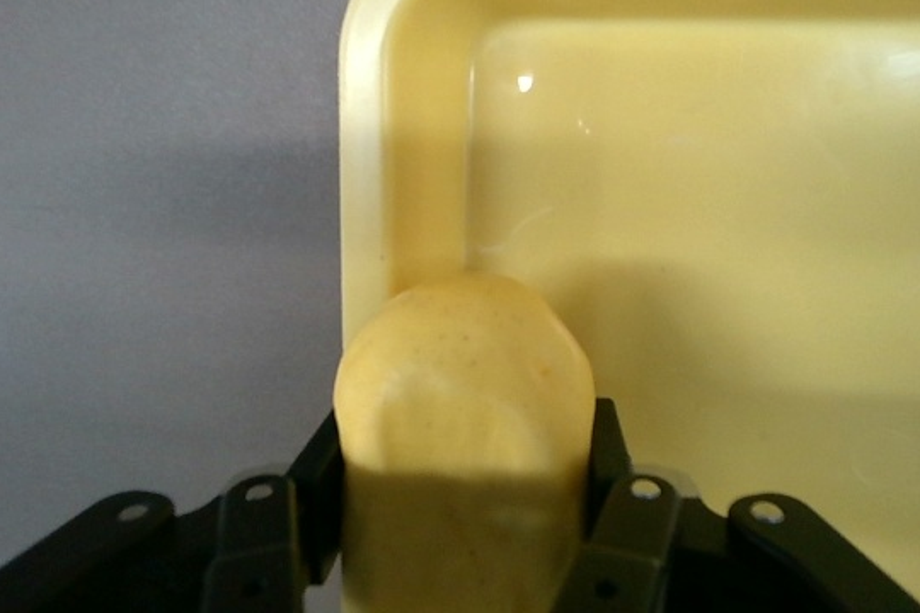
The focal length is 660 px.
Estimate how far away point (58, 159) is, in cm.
23.8
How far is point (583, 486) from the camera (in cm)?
13.4
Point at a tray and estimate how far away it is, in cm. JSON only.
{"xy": [740, 114], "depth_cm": 16.7}
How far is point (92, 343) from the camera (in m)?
0.25
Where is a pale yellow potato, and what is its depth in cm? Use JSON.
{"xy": [464, 392], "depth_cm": 13.1}
